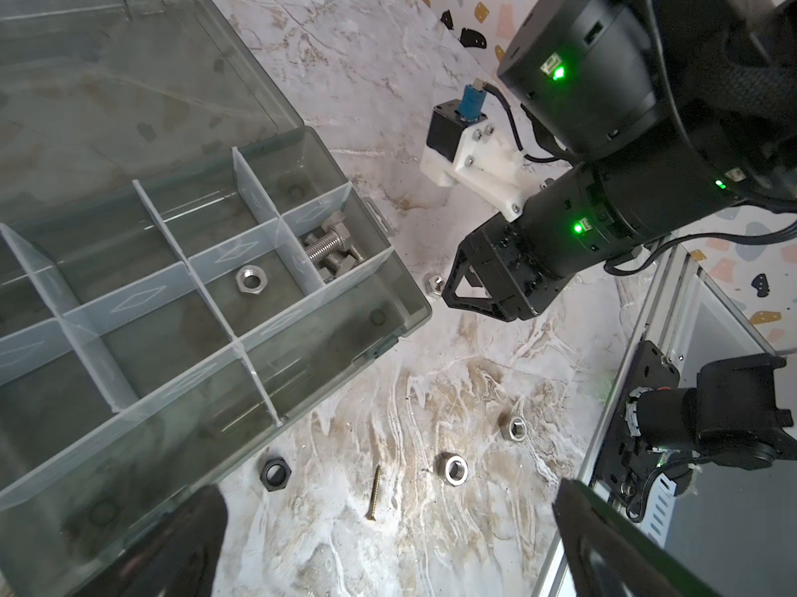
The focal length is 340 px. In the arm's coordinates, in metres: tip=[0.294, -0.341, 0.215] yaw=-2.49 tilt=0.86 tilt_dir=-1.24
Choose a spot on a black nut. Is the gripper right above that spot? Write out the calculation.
Black nut: pixel (274, 475)
Going straight down, the gripper lands at: (303, 464)
Gap right in the image ≈ -0.022 m
Gap up in the image ≈ -0.007 m
Image right, in the arm's axes = (cos(yaw), sin(yaw)) = (cos(-2.49), sin(-2.49)) = (-0.795, -0.606)
Image up, in the arm's axes = (-sin(yaw), cos(yaw)) = (0.606, -0.795)
Move = gap right × image right + gap up × image up = -0.022 × (-0.795, -0.606) + (-0.007) × (0.606, -0.795) = (0.013, 0.019) m
New position = tip + move = (0.294, -0.341) + (0.013, 0.019) = (0.307, -0.322) m
Length of the move = √(0.013² + 0.019²) = 0.023 m
Lined up (within 0.02 m)? 0.023 ≥ 0.02, so no
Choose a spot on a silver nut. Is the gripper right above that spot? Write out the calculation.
Silver nut: pixel (251, 276)
Going straight down, the gripper lands at: (303, 464)
Gap right in the image ≈ -0.057 m
Gap up in the image ≈ 0.146 m
Image right, in the arm's axes = (cos(yaw), sin(yaw)) = (cos(-2.49), sin(-2.49)) = (-0.795, -0.606)
Image up, in the arm's axes = (-sin(yaw), cos(yaw)) = (0.606, -0.795)
Move = gap right × image right + gap up × image up = -0.057 × (-0.795, -0.606) + 0.146 × (0.606, -0.795) = (0.134, -0.082) m
New position = tip + move = (0.294, -0.341) + (0.134, -0.082) = (0.428, -0.423) m
Length of the move = √(0.134² + (-0.082)²) = 0.157 m
Lined up (within 0.02 m)? 0.157 ≥ 0.02, so no
